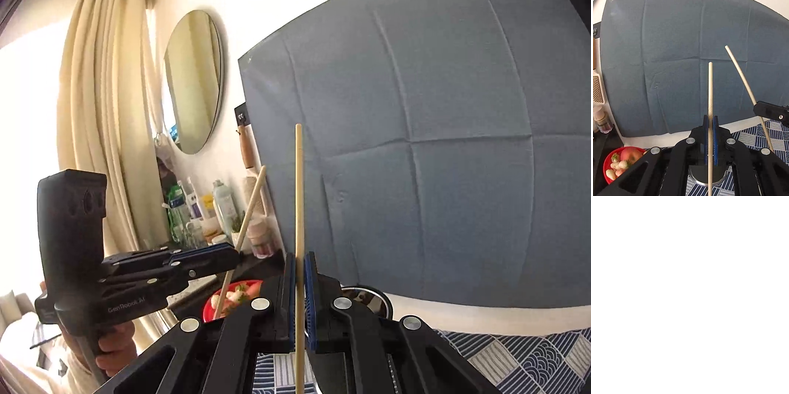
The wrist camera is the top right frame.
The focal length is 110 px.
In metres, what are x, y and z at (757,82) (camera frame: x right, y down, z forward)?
(0.308, -0.073, 0.459)

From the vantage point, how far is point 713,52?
1.210 feet

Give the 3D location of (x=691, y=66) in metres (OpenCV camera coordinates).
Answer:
(-0.001, -0.107, 0.373)

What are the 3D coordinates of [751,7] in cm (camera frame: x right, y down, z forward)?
(23.3, -38.1, 30.5)

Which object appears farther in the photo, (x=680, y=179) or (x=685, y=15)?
(x=685, y=15)

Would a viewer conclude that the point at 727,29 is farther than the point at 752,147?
No

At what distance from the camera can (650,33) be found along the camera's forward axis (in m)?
0.303

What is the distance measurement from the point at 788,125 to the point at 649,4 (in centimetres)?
45.6

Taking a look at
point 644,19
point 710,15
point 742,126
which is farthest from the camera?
point 742,126

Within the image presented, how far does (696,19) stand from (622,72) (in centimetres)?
31.1

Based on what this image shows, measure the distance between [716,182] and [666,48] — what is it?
442 millimetres

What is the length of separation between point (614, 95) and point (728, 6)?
21.39 inches

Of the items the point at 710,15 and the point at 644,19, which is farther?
the point at 710,15

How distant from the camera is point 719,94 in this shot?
0.442m

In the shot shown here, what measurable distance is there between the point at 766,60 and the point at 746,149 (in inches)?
20.39

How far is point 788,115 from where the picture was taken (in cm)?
9.7

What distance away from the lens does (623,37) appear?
0.286 metres

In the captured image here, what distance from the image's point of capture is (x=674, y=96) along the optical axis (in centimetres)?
40.8

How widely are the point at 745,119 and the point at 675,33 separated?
0.526m

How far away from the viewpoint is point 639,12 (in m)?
0.262

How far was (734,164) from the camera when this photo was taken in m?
0.059

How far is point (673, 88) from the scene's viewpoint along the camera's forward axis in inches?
15.59

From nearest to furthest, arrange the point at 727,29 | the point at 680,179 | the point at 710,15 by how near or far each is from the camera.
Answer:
the point at 680,179, the point at 710,15, the point at 727,29
